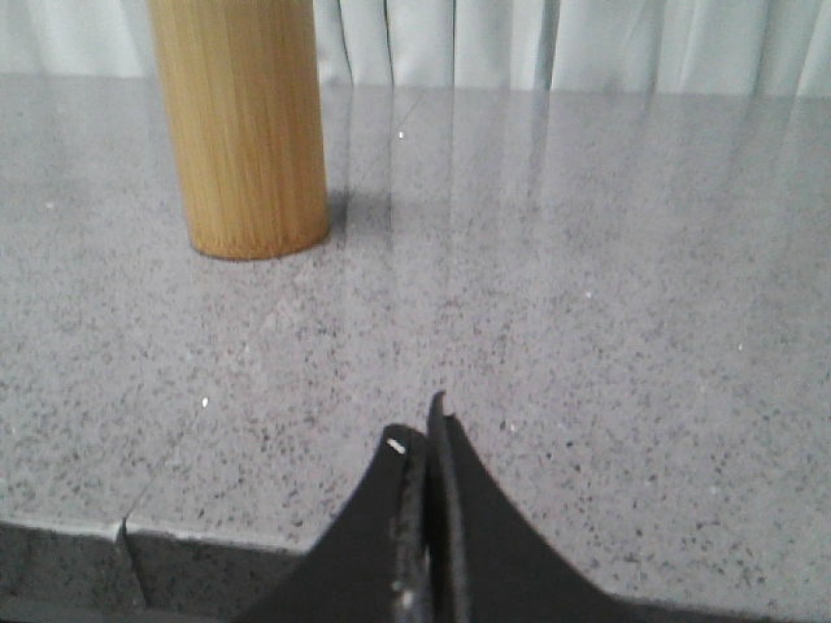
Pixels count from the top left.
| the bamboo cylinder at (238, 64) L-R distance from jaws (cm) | left 8.4 |
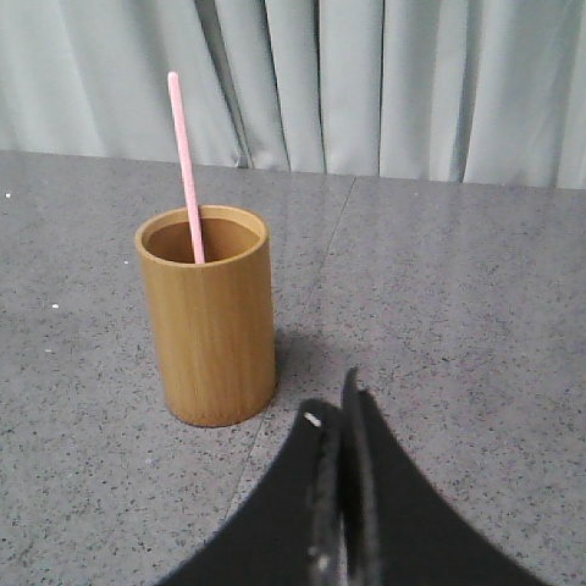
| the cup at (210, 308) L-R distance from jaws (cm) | left 7.3 |
